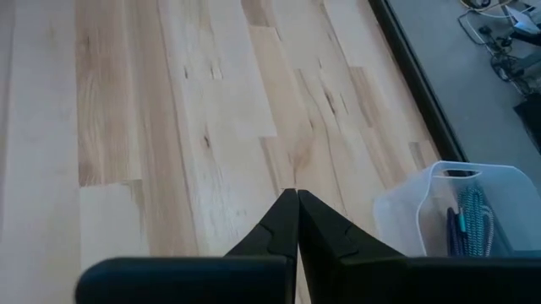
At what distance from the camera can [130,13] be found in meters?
0.282

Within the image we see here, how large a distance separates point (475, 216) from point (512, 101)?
8.923 ft

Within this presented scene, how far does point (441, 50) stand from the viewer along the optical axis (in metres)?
2.212

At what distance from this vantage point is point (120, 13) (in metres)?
0.278

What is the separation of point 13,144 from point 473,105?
2550 mm

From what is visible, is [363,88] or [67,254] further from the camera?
[363,88]

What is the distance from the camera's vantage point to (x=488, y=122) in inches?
79.89

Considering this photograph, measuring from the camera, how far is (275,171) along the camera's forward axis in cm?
27.0

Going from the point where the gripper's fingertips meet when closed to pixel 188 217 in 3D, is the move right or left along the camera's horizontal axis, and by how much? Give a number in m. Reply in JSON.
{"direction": "left", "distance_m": 0.078}

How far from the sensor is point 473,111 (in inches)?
79.73

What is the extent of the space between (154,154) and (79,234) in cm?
7.9

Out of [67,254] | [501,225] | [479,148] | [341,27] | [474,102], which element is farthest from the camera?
[474,102]

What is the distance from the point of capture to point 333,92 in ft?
1.115

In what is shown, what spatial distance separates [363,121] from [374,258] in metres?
0.304

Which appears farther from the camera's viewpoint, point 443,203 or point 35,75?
point 443,203

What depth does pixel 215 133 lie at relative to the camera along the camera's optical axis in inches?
10.38

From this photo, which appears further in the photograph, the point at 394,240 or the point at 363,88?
the point at 363,88

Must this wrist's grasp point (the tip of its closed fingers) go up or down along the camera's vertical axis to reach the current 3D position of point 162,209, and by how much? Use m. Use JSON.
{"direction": "down", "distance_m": 0.026}

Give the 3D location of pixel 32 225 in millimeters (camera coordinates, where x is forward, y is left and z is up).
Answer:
(189, 165, -49)

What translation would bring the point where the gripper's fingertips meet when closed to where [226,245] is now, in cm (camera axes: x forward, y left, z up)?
(11.9, 4.8, -5.8)

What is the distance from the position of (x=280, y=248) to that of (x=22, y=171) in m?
0.229

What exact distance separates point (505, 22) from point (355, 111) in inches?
133.18

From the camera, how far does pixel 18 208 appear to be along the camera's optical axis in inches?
7.45

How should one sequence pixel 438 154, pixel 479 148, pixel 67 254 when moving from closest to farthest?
pixel 67 254
pixel 438 154
pixel 479 148

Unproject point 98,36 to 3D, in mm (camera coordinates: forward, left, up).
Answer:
(259, 164, 111)

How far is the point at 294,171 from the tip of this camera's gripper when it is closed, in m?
0.169

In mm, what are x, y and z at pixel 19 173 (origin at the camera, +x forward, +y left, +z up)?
(197, 182, -14)
